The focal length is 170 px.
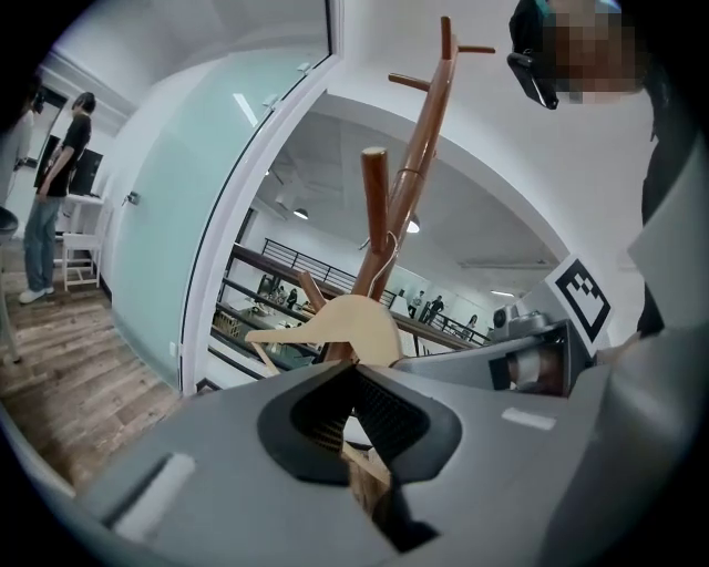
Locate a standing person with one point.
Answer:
(57,198)

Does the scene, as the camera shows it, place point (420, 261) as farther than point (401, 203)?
Yes

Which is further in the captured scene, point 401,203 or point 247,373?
point 247,373

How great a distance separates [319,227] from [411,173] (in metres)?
7.078

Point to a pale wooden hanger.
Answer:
(343, 321)

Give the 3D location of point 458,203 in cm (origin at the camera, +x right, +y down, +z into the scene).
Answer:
(237.4, -180.8, 328.4)

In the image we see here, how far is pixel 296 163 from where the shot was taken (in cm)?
412.7

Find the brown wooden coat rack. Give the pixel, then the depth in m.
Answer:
(428,143), 0.157 m

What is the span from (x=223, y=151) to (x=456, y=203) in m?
4.224

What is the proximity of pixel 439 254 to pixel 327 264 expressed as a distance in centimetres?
449.4

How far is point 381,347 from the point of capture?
13.5 cm

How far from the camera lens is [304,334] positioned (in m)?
0.155

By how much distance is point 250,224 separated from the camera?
213.28 inches

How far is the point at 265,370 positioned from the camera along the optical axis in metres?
1.153

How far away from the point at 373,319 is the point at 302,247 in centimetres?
725.0

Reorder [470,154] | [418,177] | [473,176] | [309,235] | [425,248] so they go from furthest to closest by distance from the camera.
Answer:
[309,235]
[425,248]
[473,176]
[470,154]
[418,177]

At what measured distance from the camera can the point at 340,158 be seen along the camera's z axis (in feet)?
11.708

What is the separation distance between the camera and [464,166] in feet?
3.169

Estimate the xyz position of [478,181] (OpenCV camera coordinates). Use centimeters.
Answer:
(96.9, -79.3, 102.1)

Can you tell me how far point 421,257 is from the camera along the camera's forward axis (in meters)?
5.960

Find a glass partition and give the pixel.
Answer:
(188, 223)
